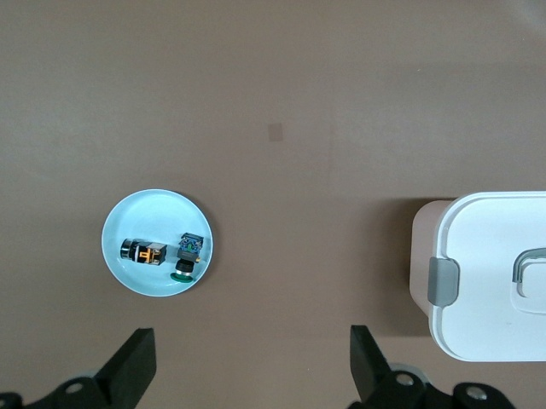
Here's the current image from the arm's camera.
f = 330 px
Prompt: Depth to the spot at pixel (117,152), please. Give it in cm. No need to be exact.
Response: About 55 centimeters.

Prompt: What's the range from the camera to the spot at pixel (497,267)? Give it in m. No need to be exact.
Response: It's 0.43 meters away.

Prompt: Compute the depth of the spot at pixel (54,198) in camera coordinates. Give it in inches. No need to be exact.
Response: Somewhere near 22 inches.

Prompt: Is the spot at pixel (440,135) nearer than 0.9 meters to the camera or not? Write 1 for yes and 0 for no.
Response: 1

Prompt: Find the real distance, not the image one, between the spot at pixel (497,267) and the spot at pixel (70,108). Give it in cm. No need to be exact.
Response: Just about 69 centimeters.

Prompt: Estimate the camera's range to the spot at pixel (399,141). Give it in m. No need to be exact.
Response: Its depth is about 0.56 meters.

